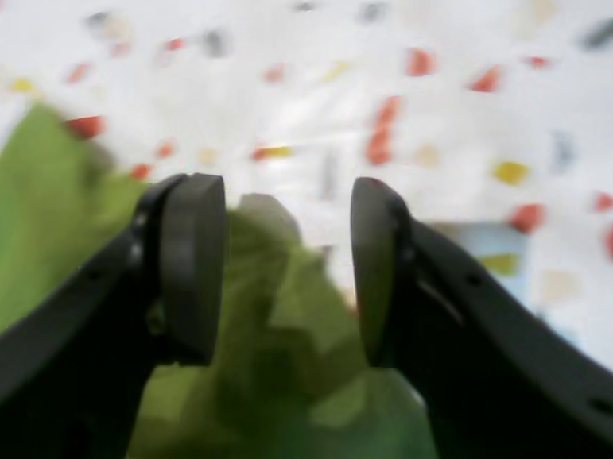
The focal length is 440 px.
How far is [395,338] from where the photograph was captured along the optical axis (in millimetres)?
92

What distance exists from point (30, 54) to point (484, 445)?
0.585ft

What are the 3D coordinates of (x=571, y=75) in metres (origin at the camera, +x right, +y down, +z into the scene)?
(0.071, -0.041, 0.123)

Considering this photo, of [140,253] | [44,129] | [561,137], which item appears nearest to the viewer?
[140,253]

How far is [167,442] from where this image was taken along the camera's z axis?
13.1 cm

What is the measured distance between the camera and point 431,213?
0.13m

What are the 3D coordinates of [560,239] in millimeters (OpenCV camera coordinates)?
(71, 3, 127)

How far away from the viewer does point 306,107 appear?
136 mm

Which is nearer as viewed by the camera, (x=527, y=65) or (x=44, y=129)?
(x=527, y=65)

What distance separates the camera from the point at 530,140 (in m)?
0.13

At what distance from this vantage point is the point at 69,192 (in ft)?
0.48

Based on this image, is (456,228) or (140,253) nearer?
(140,253)

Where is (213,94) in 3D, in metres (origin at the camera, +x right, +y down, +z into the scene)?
(-0.030, -0.043, 0.140)

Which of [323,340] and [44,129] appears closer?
[323,340]

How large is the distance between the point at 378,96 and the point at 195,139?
0.193ft

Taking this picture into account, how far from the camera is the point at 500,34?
0.13 m

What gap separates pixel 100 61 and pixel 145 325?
0.10 meters

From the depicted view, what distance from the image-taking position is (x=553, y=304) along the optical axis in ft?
0.42

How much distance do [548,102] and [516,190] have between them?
0.083 feet

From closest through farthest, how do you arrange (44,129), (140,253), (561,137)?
(140,253), (561,137), (44,129)

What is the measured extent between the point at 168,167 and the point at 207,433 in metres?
0.09

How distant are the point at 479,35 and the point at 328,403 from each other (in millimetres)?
113

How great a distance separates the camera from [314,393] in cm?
12.6
